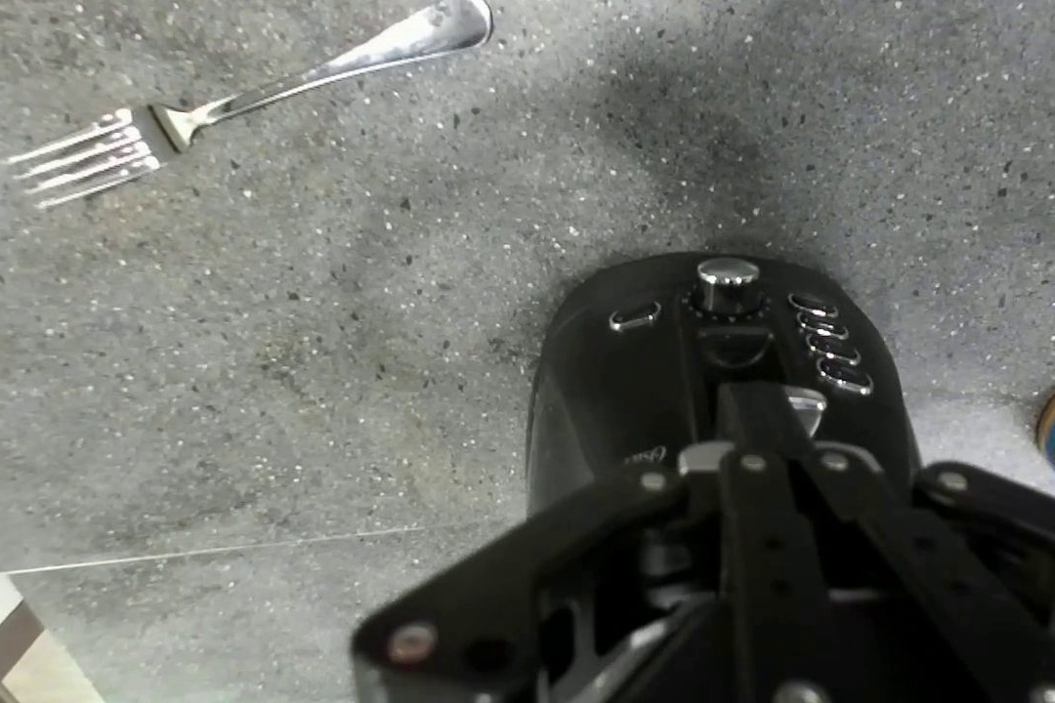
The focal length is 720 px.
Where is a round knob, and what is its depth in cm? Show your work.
Position in the image: (728, 294)
Edge pixels: (697, 287), (758, 287)
Size in the image = 758 - 697 = 61 px
Actual size: about 2.2 cm
Depth = focal length * actual size / size in the image = 720 * 2.2 / 61 = 26.0 cm
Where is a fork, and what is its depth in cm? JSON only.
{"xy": [138, 138], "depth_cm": 28.9}
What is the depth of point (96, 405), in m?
0.355
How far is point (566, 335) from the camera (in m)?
0.286
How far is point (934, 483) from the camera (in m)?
0.120
